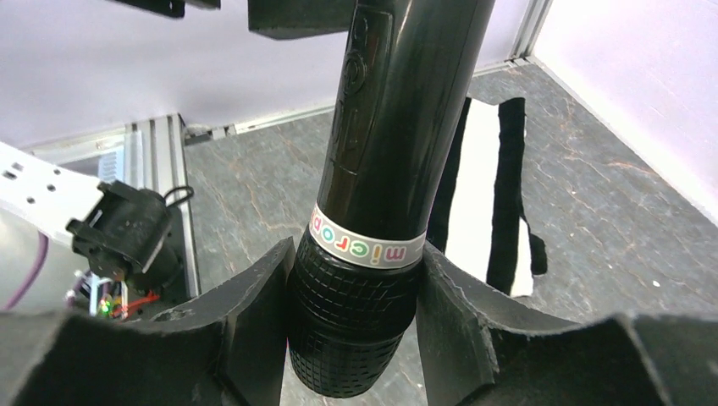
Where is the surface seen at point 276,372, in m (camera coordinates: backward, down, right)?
(-0.104, 0.048, -0.023)

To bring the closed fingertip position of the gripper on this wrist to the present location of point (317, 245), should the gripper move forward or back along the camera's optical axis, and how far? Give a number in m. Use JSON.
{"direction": "back", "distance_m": 0.040}

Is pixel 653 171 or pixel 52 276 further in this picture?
pixel 653 171

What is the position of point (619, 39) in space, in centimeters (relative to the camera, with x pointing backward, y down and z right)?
(-60.3, -27.5, 43.6)

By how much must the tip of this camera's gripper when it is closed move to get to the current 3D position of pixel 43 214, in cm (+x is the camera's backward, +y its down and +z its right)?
(-17.6, -0.8, -28.0)

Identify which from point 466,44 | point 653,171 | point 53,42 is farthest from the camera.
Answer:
point 653,171

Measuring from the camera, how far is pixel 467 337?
0.071 metres

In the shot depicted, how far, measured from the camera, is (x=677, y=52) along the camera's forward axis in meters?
0.530

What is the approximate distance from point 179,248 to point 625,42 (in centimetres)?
76.0

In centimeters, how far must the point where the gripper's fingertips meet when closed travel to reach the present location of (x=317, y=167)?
44.2

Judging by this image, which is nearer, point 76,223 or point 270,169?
point 76,223

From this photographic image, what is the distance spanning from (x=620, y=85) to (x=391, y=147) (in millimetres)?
716

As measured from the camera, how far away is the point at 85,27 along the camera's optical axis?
500 mm

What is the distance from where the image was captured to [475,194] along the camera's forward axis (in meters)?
0.506

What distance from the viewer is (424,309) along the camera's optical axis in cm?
11.2

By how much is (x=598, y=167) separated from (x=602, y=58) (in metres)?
0.212

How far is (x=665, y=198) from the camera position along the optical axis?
21.49 inches

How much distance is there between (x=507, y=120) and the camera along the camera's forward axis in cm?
58.9

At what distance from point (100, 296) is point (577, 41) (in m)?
0.874

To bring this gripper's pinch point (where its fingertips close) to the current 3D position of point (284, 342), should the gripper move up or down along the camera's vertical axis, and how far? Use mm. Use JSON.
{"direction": "down", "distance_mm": 27}

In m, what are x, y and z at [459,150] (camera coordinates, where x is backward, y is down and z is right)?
(-0.563, -0.082, 0.157)

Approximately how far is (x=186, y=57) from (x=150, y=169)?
0.614 ft

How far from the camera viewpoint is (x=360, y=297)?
107mm

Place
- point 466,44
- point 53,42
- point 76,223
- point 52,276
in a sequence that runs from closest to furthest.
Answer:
point 466,44, point 76,223, point 52,276, point 53,42

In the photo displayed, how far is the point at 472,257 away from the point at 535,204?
166 mm

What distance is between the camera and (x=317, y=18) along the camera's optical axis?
0.134 meters
